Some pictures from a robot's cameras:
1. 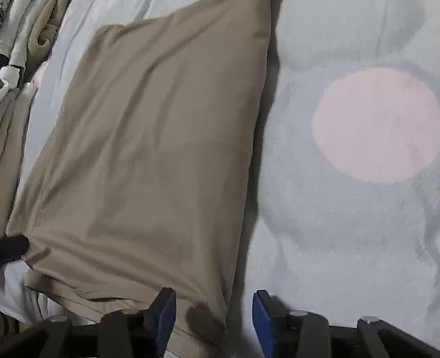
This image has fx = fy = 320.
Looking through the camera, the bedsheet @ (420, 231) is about 117 millimetres away.
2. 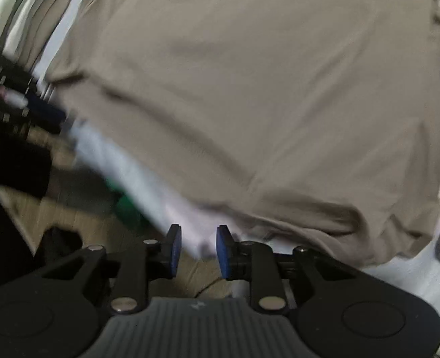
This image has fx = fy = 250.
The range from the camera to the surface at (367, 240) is 133 millimetres.
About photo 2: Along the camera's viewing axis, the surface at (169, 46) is 204 millimetres out.
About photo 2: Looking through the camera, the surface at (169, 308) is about 54 millimetres away.
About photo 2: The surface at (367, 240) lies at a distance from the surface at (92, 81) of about 302 millimetres.
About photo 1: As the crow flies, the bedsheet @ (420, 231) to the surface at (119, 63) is 251 millimetres.
